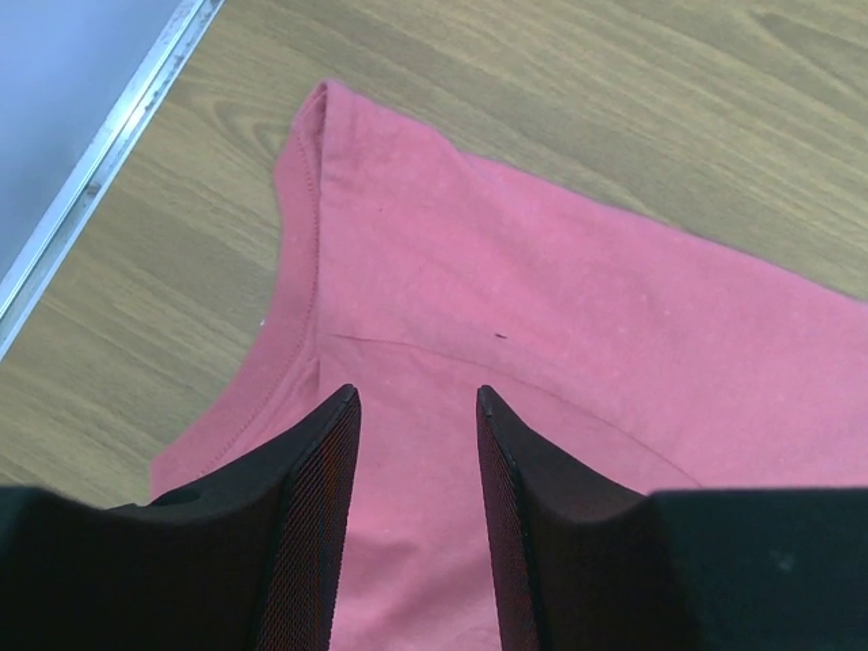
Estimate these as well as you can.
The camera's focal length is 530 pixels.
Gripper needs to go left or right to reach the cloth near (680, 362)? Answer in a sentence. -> Relative to the end effector, the cloth near (680, 362) falls on the right.
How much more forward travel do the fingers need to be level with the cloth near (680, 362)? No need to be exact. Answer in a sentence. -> Along the gripper's pointing direction, the cloth near (680, 362) lies ahead of the fingertips by 0.07 m.
